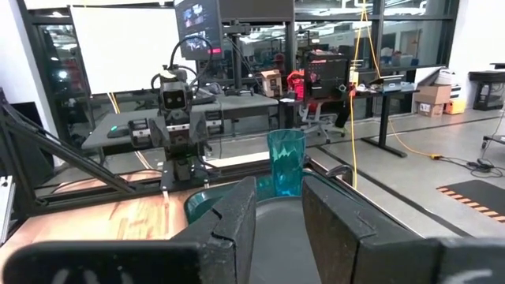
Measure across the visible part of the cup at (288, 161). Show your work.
Real span ~ 7.9 cm
Edge pixels: (271, 163), (304, 161)
Span in the image = sqrt((304 - 271)**2 + (163 - 161)**2) = 33 px
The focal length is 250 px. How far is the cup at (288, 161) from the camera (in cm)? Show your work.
Depth = focal length * real span / span in the image = 250 * 7.9 / 33 = 59.8 cm
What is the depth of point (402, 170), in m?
2.475
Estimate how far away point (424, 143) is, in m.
3.119
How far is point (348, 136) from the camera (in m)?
3.479
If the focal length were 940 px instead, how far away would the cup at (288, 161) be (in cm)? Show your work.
Depth = focal length * real span / span in the image = 940 * 7.9 / 33 = 225.0 cm
